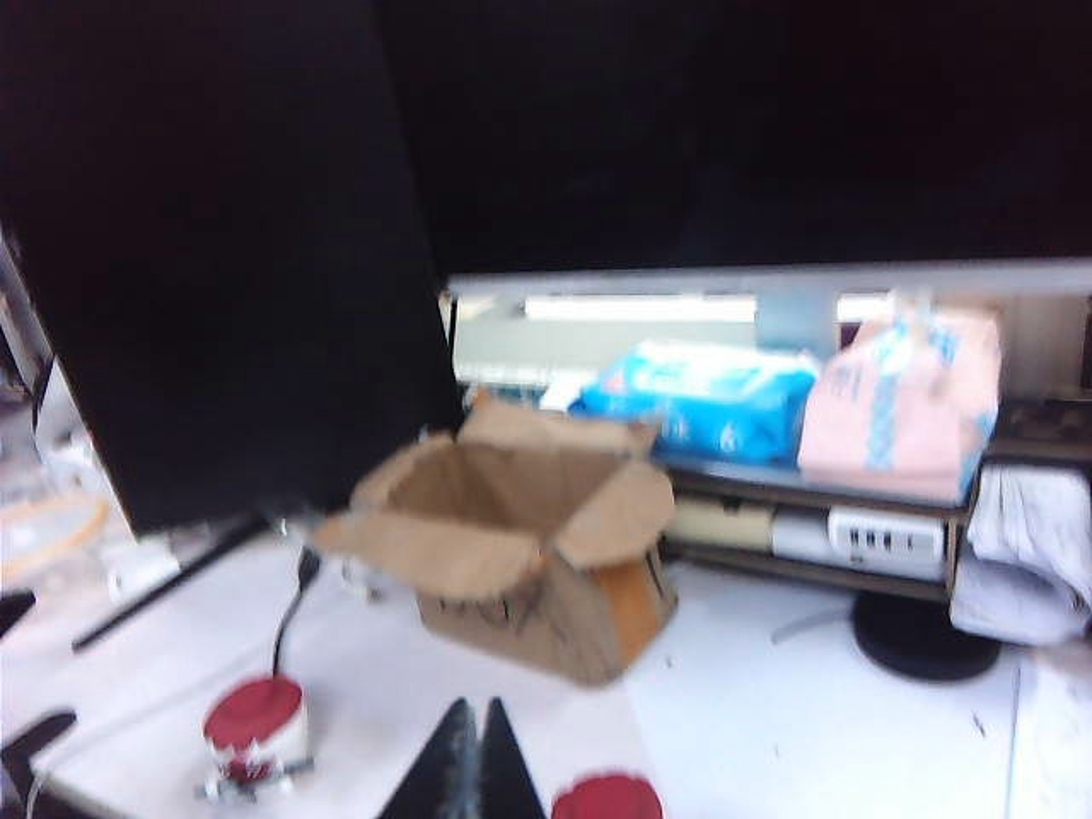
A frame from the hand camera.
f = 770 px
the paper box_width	26.4 centimeters
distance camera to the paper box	54.1 centimeters
